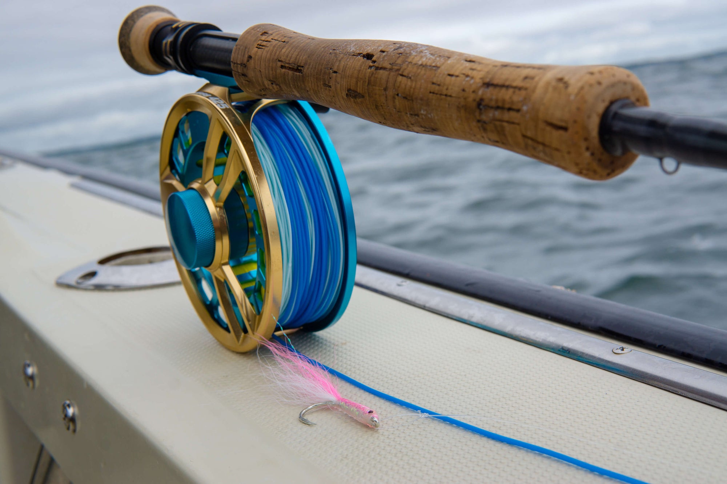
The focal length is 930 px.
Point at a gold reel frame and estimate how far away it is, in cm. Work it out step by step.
Pixel: (213, 204)
Edges: (209, 84), (248, 350)
Size in pixels = √((248 - 209)² + (350 - 84)²) = 269 px
Real size ≈ 10.9 cm
Depth = focal length × real size / size in pixels = 930 × 10.9 / 269 = 37.7 cm
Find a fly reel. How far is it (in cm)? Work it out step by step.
Pixel: (255, 215)
Edges: (220, 86), (288, 328)
Size in pixels = √((288 - 220)² + (328 - 86)²) = 251 px
Real size ≈ 10.3 cm
Depth = focal length × real size / size in pixels = 930 × 10.3 / 251 = 38.2 cm
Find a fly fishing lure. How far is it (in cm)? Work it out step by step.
Pixel: (310, 386)
Edges: (259, 342), (376, 428)
Size in pixels = √((376 - 259)² + (428 - 342)²) = 145 px
Real size ≈ 5.6 cm
Depth = focal length × real size / size in pixels = 930 × 5.6 / 145 = 35.9 cm
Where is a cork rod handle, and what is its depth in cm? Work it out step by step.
Pixel: (444, 94)
Edges: (232, 56), (645, 105)
Size in pixels = √((645 - 232)² + (105 - 56)²) = 416 px
Real size ≈ 13.1 cm
Depth = focal length × real size / size in pixels = 930 × 13.1 / 416 = 29.3 cm
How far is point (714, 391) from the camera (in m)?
0.337
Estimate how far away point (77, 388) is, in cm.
38.8
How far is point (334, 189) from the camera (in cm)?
37.4
